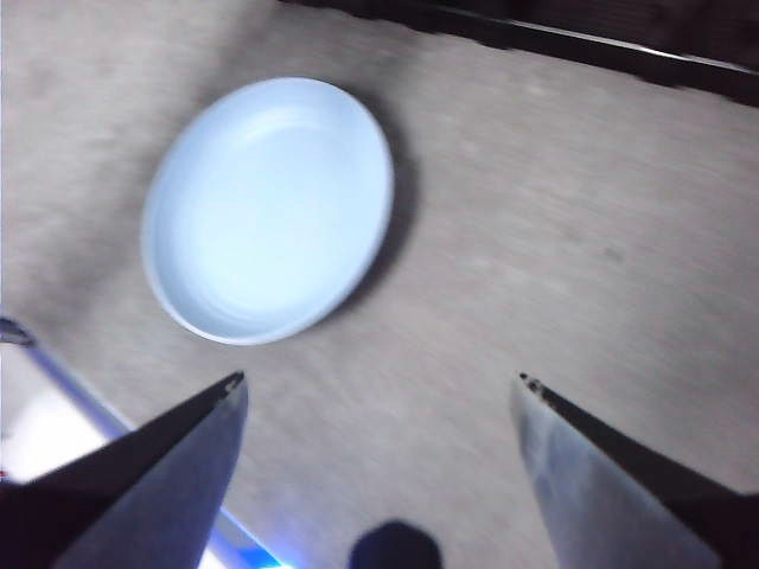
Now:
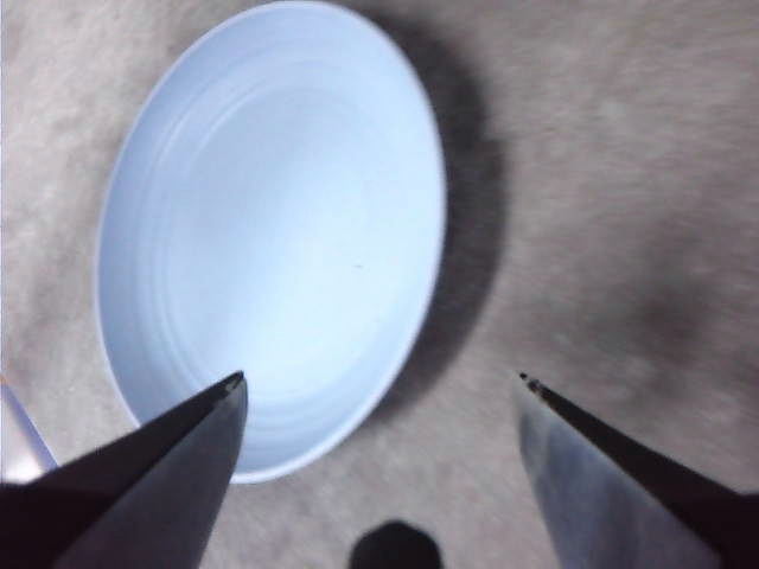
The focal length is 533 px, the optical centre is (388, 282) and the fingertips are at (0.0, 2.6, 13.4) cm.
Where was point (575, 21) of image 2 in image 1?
[451, 104]
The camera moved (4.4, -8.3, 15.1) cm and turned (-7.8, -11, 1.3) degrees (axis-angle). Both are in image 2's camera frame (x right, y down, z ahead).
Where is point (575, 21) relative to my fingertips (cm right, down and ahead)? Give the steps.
In image 1: (451, 104)
Lens distortion: small, but there's too little parallax to triangulate reliably
Depth ~ 18.3 cm
Right of the camera = (x - centre x) * depth / focal length = (575 - 388) * 18.3 / 533 = 6.4 cm
Down from the camera = (y - centre y) * depth / focal length = (21 - 282) * 18.3 / 533 = -9.0 cm
Offset = (right, down, depth) - fingertips = (6.4, -9.0, 18.3) - (0.0, 2.6, 13.4) = (6.4, -11.6, 4.9) cm
Between the fingers? no
